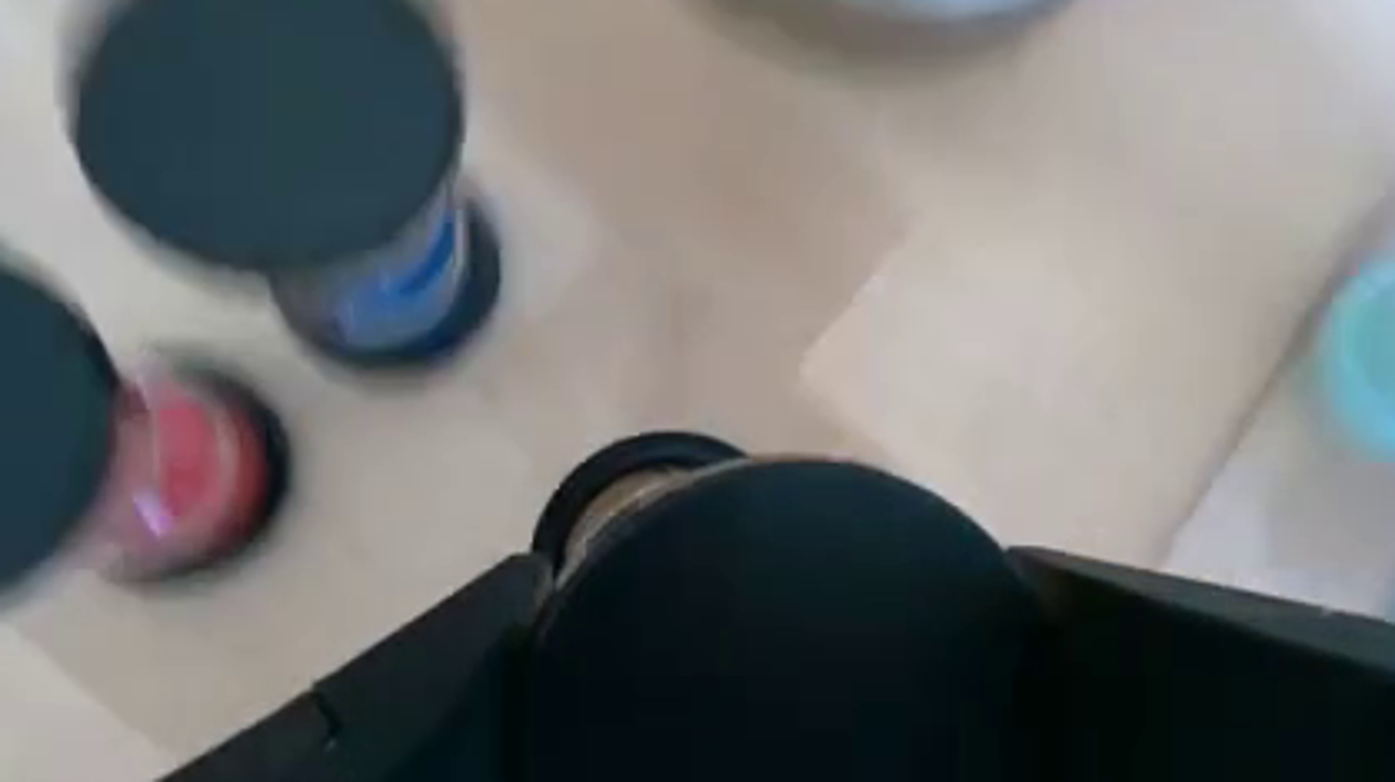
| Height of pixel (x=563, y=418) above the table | 0 centimetres |
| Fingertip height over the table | 12 centimetres |
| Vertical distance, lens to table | 23 centimetres |
